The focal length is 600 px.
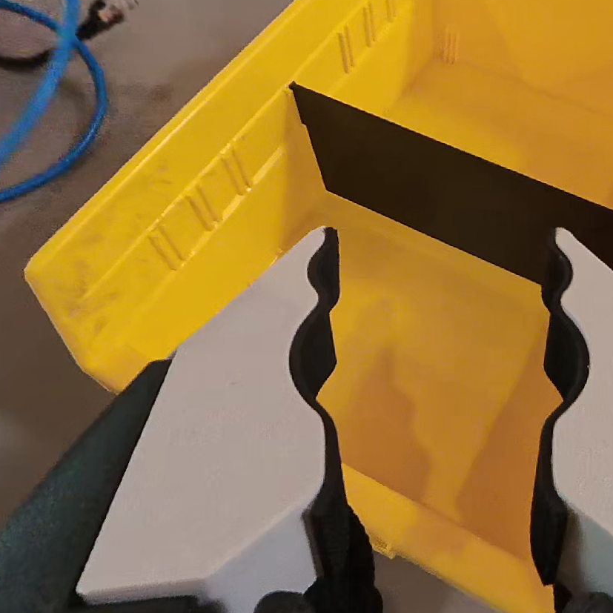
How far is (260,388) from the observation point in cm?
9.2

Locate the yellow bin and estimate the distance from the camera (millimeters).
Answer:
(193, 213), 270 millimeters

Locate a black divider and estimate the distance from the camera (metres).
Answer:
(501, 198), 0.253 metres

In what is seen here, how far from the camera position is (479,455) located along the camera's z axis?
0.854ft

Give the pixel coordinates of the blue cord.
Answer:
(68, 19)

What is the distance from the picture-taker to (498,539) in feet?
0.797

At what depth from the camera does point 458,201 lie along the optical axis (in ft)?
0.908

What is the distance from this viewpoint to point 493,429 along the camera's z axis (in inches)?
10.39

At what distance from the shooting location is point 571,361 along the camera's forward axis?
93mm

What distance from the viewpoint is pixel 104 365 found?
0.259 meters

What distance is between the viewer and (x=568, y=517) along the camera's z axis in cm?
6.6
